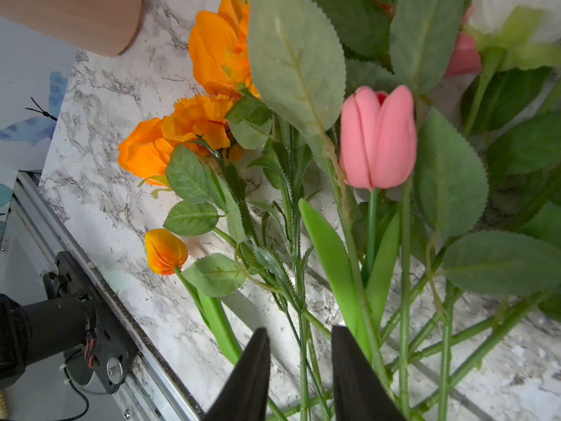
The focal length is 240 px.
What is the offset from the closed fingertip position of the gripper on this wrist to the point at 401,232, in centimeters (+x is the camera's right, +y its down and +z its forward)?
(6.1, -3.9, 3.3)

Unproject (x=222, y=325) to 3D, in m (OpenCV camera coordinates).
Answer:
(-0.047, 0.088, 0.197)

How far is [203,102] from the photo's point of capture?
193 millimetres

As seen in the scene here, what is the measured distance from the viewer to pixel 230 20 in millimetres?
181

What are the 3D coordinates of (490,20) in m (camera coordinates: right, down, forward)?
(0.107, -0.090, 0.112)

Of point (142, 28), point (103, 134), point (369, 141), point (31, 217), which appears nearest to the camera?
point (369, 141)

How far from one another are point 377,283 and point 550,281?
72mm

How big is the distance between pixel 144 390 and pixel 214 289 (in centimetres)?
20.8

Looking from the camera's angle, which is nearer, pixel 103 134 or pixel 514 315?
pixel 514 315

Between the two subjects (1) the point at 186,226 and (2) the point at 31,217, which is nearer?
(1) the point at 186,226

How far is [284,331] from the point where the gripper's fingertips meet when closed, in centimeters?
12.8

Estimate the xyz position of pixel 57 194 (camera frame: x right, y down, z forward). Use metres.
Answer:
(-0.360, -0.025, 0.404)

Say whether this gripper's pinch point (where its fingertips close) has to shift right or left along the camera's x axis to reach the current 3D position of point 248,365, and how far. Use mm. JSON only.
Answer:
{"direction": "left", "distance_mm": 16}

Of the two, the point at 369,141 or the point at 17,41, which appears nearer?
the point at 369,141

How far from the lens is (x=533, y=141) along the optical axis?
113mm

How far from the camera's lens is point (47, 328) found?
11.44 inches

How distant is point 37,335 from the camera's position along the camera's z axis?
0.282 meters

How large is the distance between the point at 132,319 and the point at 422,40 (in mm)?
390

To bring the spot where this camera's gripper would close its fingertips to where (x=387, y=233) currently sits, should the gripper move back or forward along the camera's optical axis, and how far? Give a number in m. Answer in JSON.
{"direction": "forward", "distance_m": 0.027}

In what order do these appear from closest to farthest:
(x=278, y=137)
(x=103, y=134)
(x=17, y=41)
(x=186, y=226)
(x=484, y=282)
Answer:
(x=484, y=282) < (x=278, y=137) < (x=186, y=226) < (x=103, y=134) < (x=17, y=41)

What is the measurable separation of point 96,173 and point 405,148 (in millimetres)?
412

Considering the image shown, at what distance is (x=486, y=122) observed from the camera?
139 millimetres

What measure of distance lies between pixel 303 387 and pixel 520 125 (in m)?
0.198

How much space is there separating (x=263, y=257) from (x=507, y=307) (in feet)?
0.505

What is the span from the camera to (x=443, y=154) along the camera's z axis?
0.378 feet

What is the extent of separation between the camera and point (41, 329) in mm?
286

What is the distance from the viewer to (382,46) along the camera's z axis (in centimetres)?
12.5
